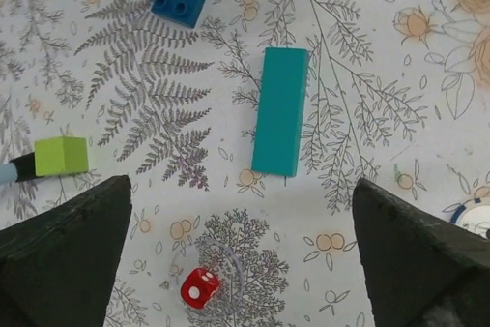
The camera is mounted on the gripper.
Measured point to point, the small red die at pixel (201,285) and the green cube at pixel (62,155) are 12.6 cm apart.
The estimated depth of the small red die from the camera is 24.6 cm.
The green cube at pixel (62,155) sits 27.7 cm from the camera.
